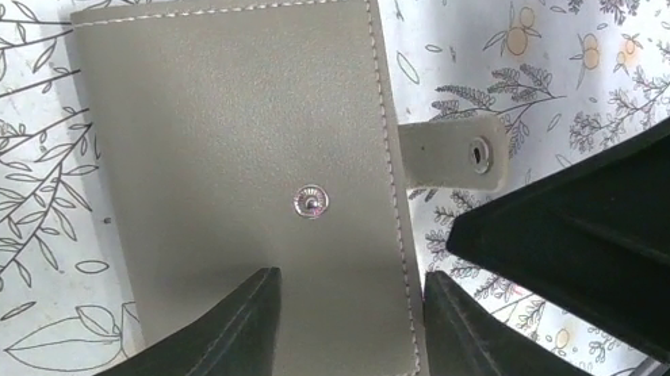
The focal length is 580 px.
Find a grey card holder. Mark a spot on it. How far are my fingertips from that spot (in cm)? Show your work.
Where the fingertips would meet: pixel (353, 281), depth ~ 14.9 cm
Grey card holder: pixel (237, 83), depth ~ 13.8 cm
Forward = object depth - fingertip depth = 13.8 - 14.9 = -1.1 cm
Right of the fingertips ~ -2.7 cm
Down from the fingertips ~ -4.8 cm
Total distance = sqrt(forward**2 + right**2 + down**2) = sqrt((-1.1)**2 + (-2.7)**2 + (-4.8)**2) = 5.6 cm
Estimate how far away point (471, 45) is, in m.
0.211
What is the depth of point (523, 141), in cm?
23.1
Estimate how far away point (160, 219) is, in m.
0.140
